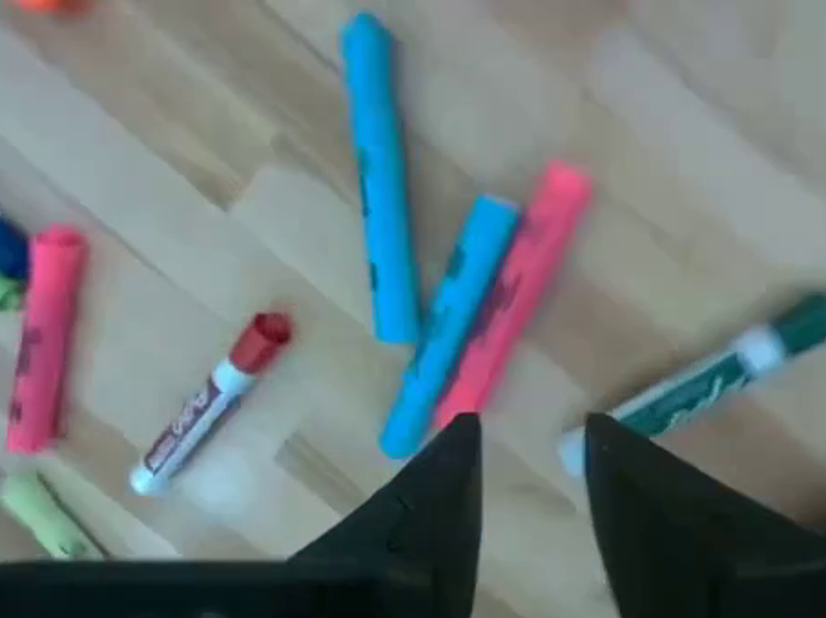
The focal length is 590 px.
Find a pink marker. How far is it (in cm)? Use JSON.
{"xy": [560, 199], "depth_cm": 21.3}
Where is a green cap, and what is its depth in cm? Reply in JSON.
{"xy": [815, 319], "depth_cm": 20.8}
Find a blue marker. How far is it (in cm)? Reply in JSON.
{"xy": [484, 239], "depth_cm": 22.0}
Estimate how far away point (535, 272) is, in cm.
21.9
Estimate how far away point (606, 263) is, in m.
0.229
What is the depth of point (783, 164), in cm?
20.8
